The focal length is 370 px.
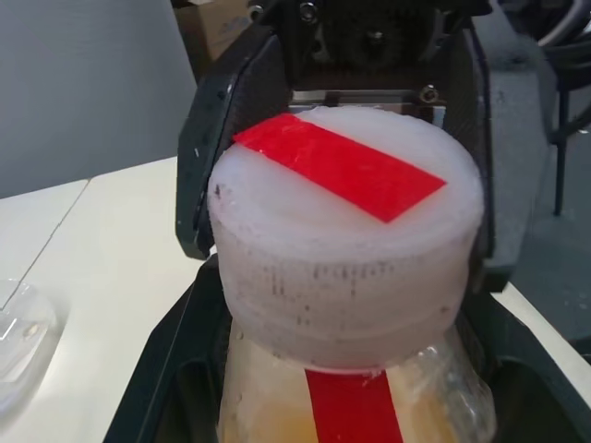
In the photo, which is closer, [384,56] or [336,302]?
[336,302]

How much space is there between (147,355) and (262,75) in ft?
0.221

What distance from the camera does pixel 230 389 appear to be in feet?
0.214

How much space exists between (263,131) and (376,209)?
0.024 metres

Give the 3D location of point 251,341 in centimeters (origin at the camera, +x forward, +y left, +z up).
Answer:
(6.6, 0.8, -2.1)

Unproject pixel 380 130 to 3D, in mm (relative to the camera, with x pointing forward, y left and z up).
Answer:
(62, -15, 16)

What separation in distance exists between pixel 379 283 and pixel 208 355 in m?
0.031

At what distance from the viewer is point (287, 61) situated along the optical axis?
0.102 meters

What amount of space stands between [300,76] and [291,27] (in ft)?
0.047

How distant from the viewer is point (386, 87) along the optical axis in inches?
4.21

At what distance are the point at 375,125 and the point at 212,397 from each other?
2.18 inches

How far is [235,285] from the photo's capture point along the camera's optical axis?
0.060 m

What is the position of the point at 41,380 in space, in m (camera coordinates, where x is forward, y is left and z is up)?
(0.258, 0.179, -0.111)

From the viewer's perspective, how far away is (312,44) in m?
0.100

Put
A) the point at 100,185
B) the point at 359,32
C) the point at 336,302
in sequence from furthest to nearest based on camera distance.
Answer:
1. the point at 100,185
2. the point at 359,32
3. the point at 336,302

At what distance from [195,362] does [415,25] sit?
3.77 inches

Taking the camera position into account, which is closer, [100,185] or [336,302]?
[336,302]

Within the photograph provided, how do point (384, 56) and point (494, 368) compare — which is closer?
point (494, 368)

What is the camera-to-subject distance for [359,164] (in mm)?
58

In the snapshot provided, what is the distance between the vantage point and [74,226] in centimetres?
44.7

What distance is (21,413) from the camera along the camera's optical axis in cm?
24.1

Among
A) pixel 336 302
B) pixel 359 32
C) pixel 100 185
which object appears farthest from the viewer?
pixel 100 185

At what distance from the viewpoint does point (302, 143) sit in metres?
0.060
